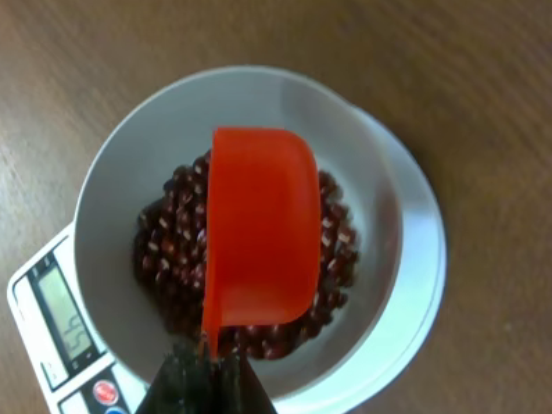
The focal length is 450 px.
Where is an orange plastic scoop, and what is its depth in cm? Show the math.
Position in the image: (262, 271)
Edge pixels: (259, 324), (267, 130)
Size in the image = √((267 - 259)² + (324 - 130)²) = 194 px
Actual size ≈ 5.3 cm
Distance = focal length × actual size / size in the image = 450 × 5.3 / 194 = 12.3 cm
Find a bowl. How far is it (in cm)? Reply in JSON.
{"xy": [243, 96], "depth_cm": 17.9}
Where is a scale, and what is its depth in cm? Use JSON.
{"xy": [93, 391], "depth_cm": 23.1}
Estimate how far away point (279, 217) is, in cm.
11.5
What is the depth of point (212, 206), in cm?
11.4
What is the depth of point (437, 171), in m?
0.220
